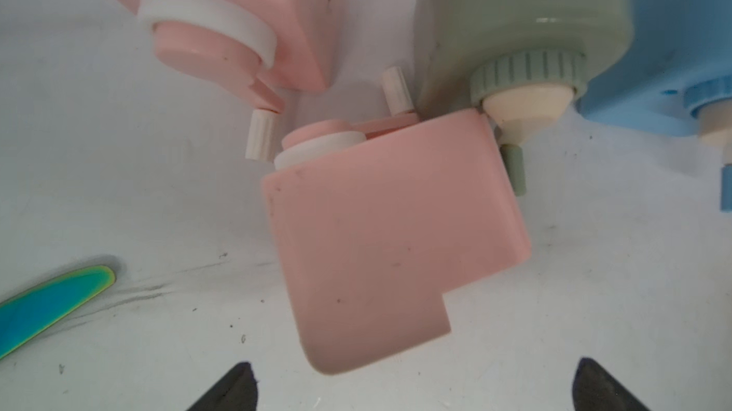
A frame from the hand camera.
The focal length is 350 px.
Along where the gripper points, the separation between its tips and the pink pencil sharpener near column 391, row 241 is 2.2 centimetres.
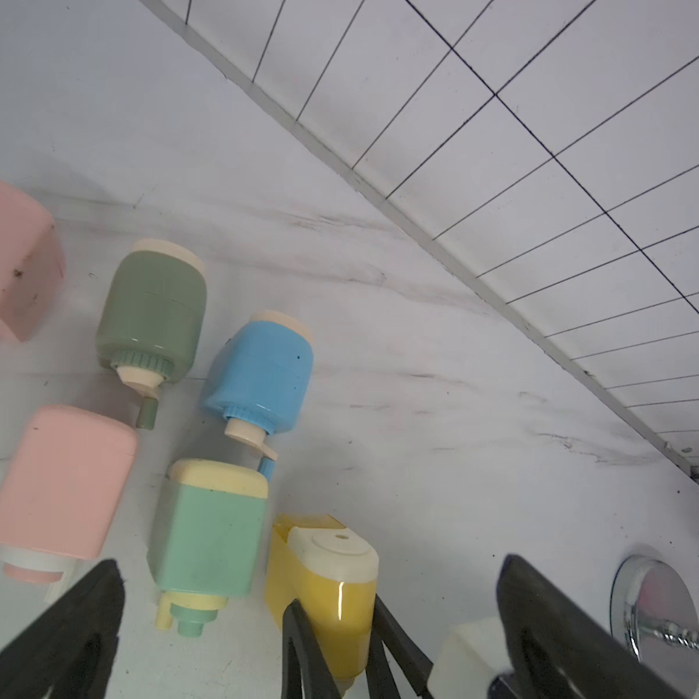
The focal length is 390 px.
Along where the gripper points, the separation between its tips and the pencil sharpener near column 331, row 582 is 7.7 centimetres.
